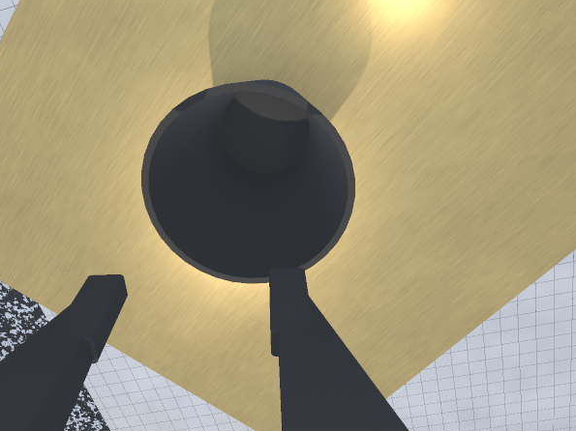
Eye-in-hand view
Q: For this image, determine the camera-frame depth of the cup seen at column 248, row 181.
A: 0.278 meters
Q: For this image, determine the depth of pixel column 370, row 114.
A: 0.278 meters
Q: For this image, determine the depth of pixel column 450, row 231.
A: 0.310 meters
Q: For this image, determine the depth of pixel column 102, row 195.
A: 0.304 meters
